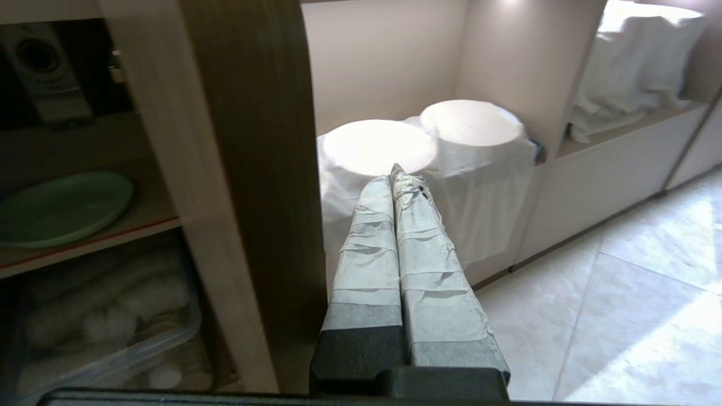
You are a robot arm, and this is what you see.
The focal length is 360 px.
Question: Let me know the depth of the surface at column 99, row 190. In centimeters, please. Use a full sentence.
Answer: The range from the camera to the surface at column 99, row 190 is 67.7 centimeters.

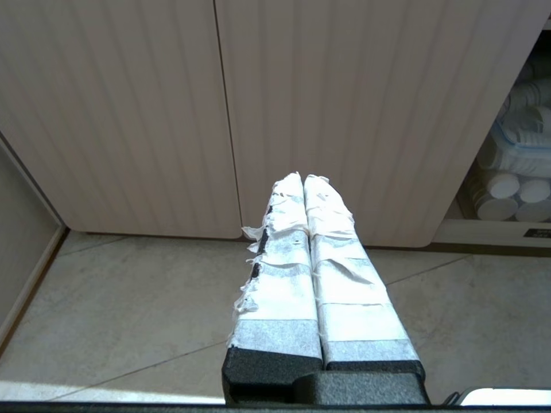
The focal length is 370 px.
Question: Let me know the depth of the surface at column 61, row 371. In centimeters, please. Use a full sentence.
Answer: The range from the camera to the surface at column 61, row 371 is 72.8 centimeters.

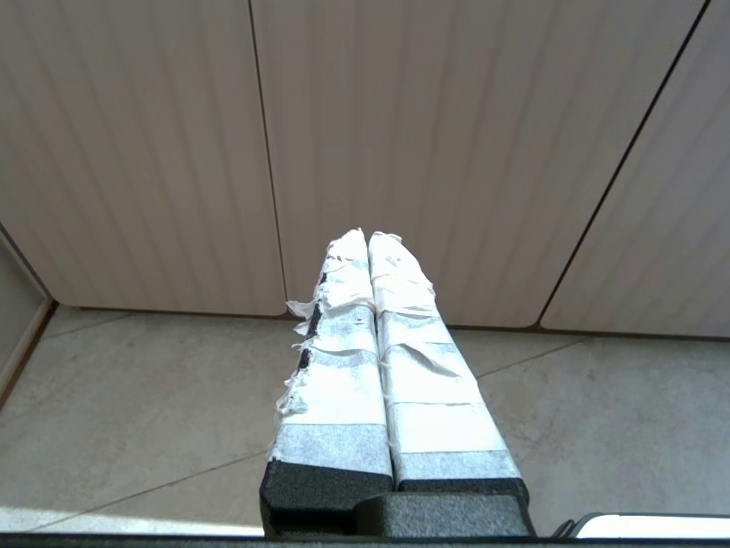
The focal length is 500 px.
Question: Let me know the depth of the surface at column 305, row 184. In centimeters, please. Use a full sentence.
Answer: The range from the camera to the surface at column 305, row 184 is 64.5 centimeters.

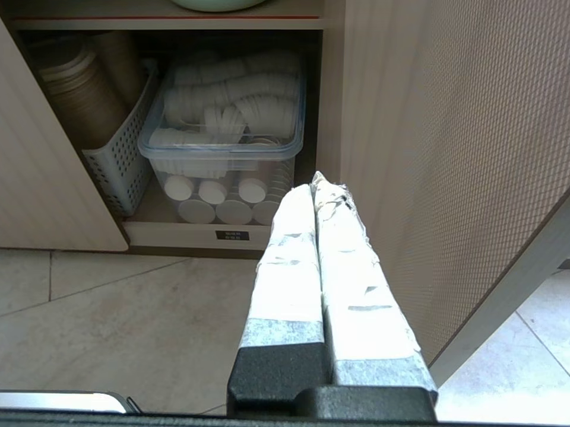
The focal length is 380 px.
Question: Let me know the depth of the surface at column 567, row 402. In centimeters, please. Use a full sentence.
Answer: The range from the camera to the surface at column 567, row 402 is 70.1 centimeters.

